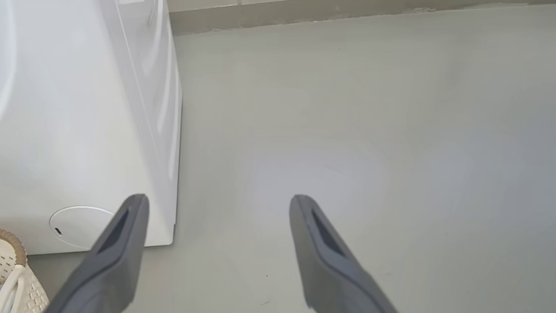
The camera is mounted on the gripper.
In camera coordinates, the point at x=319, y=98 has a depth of 0.78 meters.
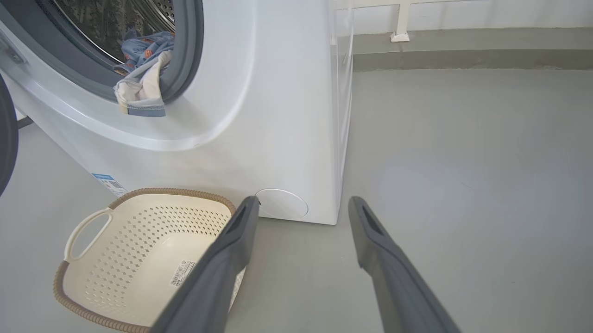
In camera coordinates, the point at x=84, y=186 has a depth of 0.67 meters.
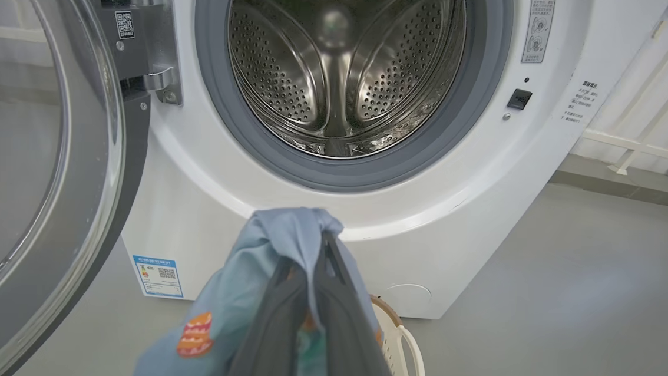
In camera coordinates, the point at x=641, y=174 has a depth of 1.41 meters.
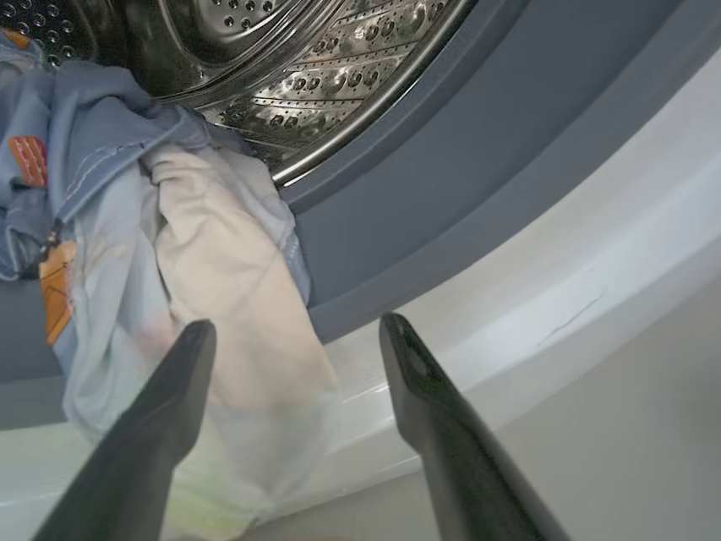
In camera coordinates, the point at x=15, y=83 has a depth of 0.19 meters.
